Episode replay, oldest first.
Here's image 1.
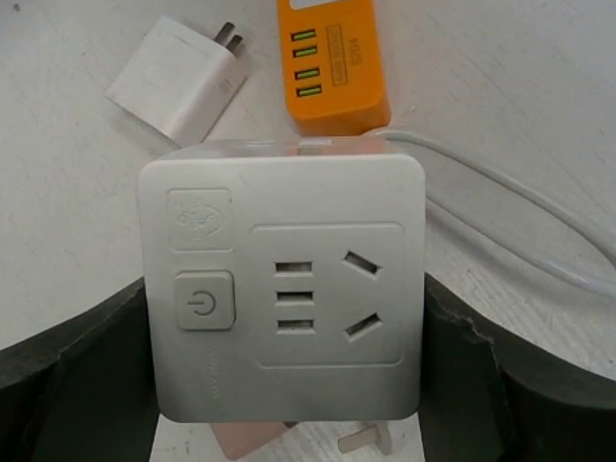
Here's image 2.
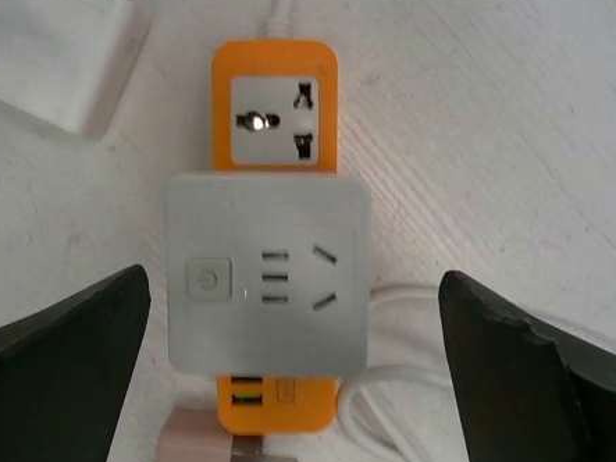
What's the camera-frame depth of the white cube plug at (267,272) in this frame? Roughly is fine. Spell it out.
sixteen centimetres
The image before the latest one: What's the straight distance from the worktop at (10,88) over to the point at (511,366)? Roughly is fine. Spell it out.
thirty-seven centimetres
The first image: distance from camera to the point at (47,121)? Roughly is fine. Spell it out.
thirty-four centimetres
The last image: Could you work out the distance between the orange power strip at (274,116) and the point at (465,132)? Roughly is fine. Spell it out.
nine centimetres
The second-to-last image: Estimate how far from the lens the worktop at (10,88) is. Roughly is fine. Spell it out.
thirty-five centimetres
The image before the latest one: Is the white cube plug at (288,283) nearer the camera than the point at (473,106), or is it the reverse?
the white cube plug at (288,283)
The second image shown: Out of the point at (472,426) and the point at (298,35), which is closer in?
the point at (472,426)
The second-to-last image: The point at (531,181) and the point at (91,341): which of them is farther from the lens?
the point at (531,181)
